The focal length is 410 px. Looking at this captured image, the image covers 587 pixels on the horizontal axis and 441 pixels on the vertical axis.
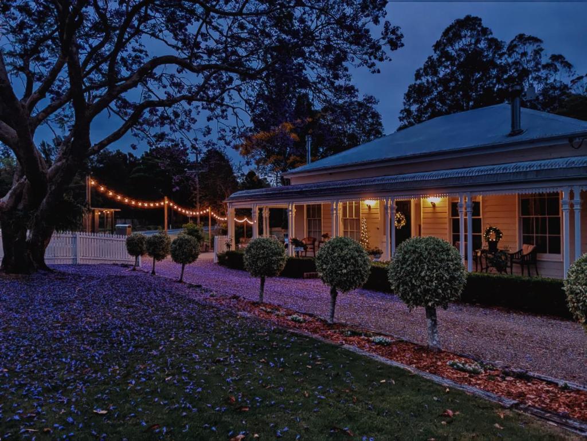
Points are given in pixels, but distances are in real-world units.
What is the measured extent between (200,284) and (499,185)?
9061 millimetres

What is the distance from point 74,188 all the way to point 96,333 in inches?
1816

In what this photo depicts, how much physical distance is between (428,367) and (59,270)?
12.3m

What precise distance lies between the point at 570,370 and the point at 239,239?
27676 mm

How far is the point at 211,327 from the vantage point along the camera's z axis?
6949mm

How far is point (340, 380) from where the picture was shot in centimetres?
461

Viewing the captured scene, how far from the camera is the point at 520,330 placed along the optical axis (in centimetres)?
780

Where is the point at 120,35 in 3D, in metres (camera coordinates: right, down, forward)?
(-3.92, -4.16, 9.35)

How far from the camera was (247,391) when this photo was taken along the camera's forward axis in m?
4.21

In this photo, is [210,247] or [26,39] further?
[210,247]

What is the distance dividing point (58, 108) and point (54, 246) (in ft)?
23.5

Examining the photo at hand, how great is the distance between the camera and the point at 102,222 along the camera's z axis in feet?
108

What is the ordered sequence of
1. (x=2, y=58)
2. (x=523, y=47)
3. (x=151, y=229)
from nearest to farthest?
(x=2, y=58), (x=523, y=47), (x=151, y=229)

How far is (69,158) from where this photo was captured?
10.6 m

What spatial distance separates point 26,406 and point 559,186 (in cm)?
1103

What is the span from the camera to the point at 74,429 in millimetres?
3344

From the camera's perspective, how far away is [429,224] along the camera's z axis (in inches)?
616

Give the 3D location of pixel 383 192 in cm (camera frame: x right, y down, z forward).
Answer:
(297, -92, 1369)

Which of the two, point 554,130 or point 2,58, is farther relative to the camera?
point 554,130

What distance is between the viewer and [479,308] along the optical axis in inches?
396

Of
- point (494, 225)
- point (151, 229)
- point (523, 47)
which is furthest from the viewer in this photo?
point (151, 229)

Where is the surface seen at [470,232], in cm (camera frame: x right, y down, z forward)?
(487, 34, 1140)
